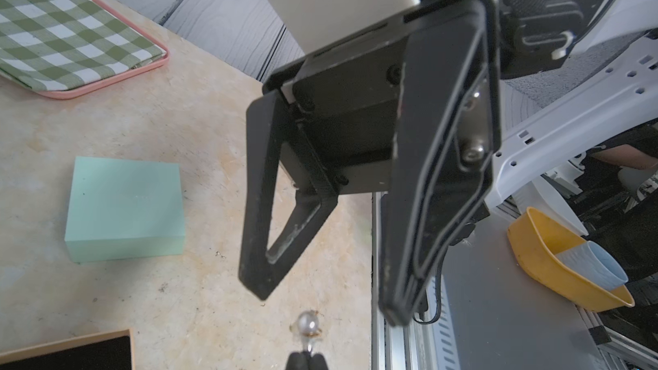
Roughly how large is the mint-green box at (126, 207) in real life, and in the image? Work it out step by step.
Actual size ≈ 9.5 cm
Edges: (123, 258), (130, 160)
Size in the image = √((130 - 123)² + (258 - 160)²) = 98 px
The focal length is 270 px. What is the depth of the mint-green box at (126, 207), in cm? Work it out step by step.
Depth = focal length · actual size / size in the image = 270 · 9.5 / 98 = 26.2 cm
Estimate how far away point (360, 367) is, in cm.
30.5
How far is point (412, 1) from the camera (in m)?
0.10
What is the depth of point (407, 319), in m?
0.07
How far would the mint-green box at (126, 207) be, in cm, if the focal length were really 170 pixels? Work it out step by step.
Depth = focal length · actual size / size in the image = 170 · 9.5 / 98 = 16.5 cm
